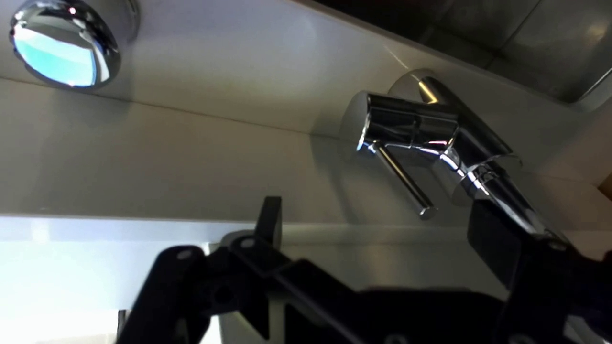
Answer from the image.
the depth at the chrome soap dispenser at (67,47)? Roughly 5.9in.
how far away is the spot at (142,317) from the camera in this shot Roughly 3.2in.
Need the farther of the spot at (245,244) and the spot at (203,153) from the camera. The spot at (203,153).
